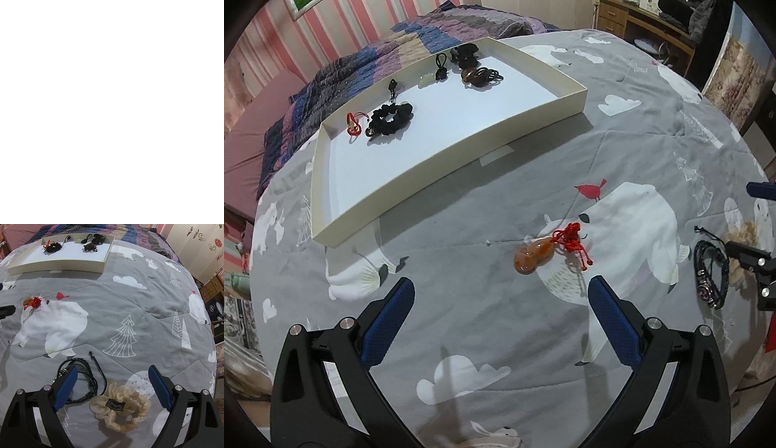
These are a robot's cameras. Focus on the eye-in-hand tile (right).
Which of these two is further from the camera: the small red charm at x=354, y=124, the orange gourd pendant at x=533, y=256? small red charm
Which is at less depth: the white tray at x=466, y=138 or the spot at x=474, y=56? white tray at x=466, y=138
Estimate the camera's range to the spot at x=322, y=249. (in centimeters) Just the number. 18.0
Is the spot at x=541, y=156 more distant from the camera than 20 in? No
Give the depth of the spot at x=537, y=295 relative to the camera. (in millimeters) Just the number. 148
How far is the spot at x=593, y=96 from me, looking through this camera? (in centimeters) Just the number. 22.7
